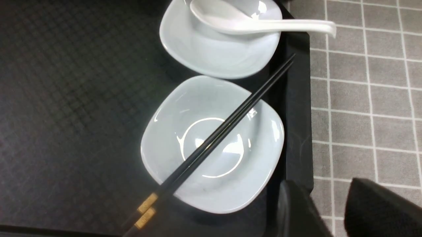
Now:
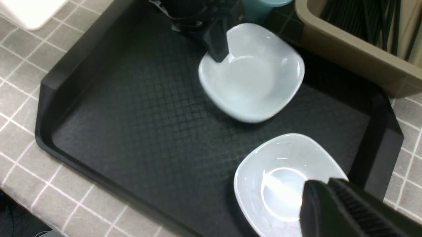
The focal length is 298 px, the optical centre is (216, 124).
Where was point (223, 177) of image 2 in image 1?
[132, 161]
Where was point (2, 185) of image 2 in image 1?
out of view
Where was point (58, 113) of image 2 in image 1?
out of view
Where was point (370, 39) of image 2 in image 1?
out of view
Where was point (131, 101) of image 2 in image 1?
out of view
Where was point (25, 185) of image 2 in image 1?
out of view
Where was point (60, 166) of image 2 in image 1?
out of view
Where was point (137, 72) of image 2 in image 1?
out of view
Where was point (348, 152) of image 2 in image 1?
[260, 76]
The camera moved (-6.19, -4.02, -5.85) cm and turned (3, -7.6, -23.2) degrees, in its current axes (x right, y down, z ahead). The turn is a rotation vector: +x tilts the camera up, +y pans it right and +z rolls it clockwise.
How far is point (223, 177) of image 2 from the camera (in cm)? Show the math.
In image 1: (132, 161)
Lens distortion: small
Without the rotation = (132, 161) rotated by (-3, 7.6, 23.2) degrees = (161, 148)
Shift in x = 161 - 223 = -62 px
Pixels from centre = 161 - 216 = -55 px
Depth = (focal length * move right - pixels from centre * move ahead) / shift = (298 * (-6.19) - (-55) * (-5.85)) / (-62) = (-1844.62 - 321.75) / (-62) = -2166.37 / (-62) = 34.9 cm
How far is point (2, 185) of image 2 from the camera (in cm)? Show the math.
In image 1: out of view, so can't triangulate
Depth ~ 35.1 cm
